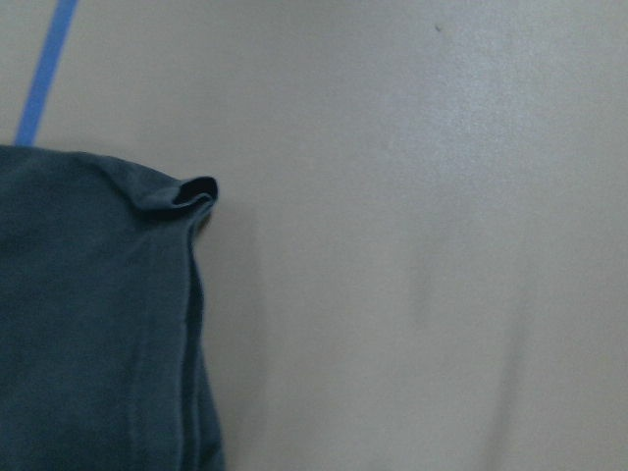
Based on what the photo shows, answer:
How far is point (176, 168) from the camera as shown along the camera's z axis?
0.23 m

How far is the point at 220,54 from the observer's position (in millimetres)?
238

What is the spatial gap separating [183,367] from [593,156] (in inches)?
9.00

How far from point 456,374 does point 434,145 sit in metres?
0.12

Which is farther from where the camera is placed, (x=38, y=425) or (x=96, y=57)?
(x=96, y=57)

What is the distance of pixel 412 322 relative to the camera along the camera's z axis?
0.22 metres

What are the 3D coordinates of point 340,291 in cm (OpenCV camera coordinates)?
(1.2, 2.9, 22.6)

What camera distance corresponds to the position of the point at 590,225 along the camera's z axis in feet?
0.75

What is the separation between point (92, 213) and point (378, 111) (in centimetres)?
15.3

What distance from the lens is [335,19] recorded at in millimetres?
240

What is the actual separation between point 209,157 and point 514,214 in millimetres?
158

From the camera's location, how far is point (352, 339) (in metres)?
0.22

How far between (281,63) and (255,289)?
119mm

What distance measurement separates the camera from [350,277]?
227mm

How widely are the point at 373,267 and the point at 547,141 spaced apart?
0.365ft

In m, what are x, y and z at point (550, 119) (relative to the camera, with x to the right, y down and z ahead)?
(0.122, -0.060, 0.235)

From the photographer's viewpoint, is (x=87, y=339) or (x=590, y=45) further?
(x=590, y=45)

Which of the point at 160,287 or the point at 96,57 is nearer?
the point at 160,287

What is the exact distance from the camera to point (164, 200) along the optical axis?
22.0 cm

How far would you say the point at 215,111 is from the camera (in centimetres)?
23.5

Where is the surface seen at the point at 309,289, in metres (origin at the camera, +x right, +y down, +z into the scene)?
(-0.003, 0.028, 0.226)
